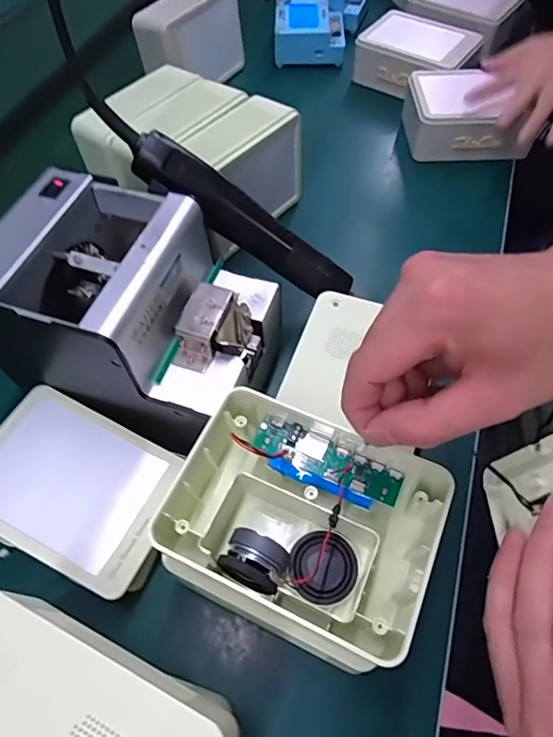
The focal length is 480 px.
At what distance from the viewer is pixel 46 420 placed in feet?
1.15

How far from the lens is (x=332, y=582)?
276 mm

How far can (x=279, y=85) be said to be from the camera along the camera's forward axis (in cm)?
70.2

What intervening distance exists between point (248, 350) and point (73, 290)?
5.60 inches

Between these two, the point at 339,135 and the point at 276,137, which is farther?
the point at 339,135

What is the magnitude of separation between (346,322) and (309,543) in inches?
6.75

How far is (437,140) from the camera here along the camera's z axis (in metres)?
0.55

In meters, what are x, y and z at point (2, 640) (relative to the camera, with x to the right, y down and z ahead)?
(-0.125, 0.124, 0.220)

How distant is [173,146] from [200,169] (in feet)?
0.08

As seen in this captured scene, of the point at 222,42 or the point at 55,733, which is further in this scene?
the point at 222,42

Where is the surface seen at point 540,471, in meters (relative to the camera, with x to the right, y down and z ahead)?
(0.121, 0.047, 0.222)

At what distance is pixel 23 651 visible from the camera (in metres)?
0.22

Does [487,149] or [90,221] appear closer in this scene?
[90,221]

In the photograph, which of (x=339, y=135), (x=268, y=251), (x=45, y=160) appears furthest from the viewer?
(x=339, y=135)

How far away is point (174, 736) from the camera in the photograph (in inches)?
7.96

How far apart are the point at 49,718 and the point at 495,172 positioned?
2.128ft

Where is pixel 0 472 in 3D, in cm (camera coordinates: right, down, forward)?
(-18.9, 7.1, 33.0)

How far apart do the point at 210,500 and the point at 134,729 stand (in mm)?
126

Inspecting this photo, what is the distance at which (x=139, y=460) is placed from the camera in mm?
348

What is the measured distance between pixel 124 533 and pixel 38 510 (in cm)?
5.9

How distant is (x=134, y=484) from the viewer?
1.116ft

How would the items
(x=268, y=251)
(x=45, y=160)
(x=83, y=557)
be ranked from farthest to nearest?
(x=45, y=160) → (x=268, y=251) → (x=83, y=557)

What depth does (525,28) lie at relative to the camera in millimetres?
681
